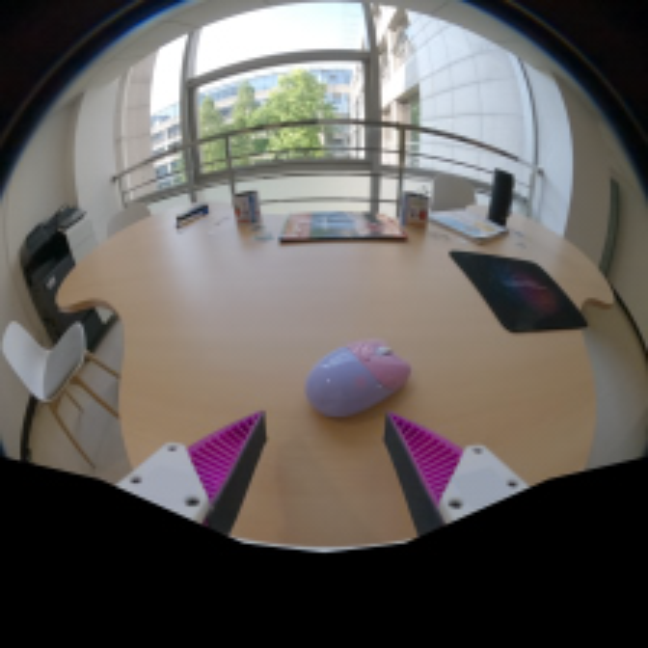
The mouse — how long is it?
~8.9 centimetres
The mouse and the mousepad at column 522, row 293: which is further from the camera?
the mousepad
Let me know whether the mouse exceeds 10 centimetres in width.
no
